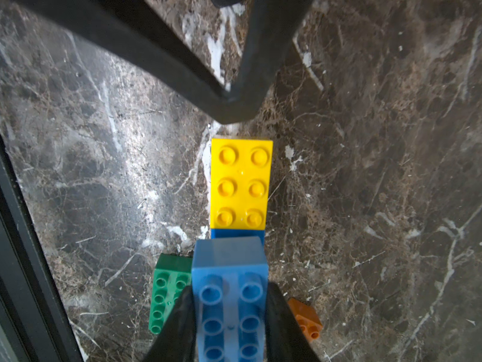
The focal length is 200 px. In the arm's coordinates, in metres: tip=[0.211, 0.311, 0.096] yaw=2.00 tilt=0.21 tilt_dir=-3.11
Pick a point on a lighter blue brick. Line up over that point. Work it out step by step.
Lighter blue brick: at (230, 265)
Spot straight below the gripper: (230, 296)
Error right in the image: about -0.001 m
Error up in the image: about 0.020 m
Image right, in the arm's axes = (cos(yaw), sin(yaw)) = (cos(2.00), sin(2.00)) = (-0.416, 0.909)
Image up, in the arm's axes = (-sin(yaw), cos(yaw)) = (-0.909, -0.416)
Move = error right * image right + error up * image up = -0.001 * (-0.416, 0.909) + 0.020 * (-0.909, -0.416) = (-0.018, -0.009) m
New position = tip + move = (0.211, 0.311) + (-0.018, -0.009) = (0.193, 0.302) m
Distance to move = sqrt((-0.018)^2 + (-0.009)^2) = 0.02012 m
Already lined up (within 0.02 m)? 0.02012 >= 0.02, so no
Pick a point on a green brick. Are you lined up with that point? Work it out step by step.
Green brick: at (165, 294)
Spot straight below the gripper: (230, 296)
Error right in the image: about -0.049 m
Error up in the image: about -0.060 m
Image right, in the arm's axes = (cos(yaw), sin(yaw)) = (cos(2.00), sin(2.00)) = (-0.416, 0.909)
Image up, in the arm's axes = (-sin(yaw), cos(yaw)) = (-0.909, -0.416)
Move = error right * image right + error up * image up = -0.049 * (-0.416, 0.909) + (-0.060) * (-0.909, -0.416) = (0.075, -0.020) m
New position = tip + move = (0.211, 0.311) + (0.075, -0.020) = (0.286, 0.291) m
Distance to move = sqrt(0.075^2 + (-0.020)^2) = 0.078 m
Lined up (within 0.02 m)? 0.078 >= 0.02, so no
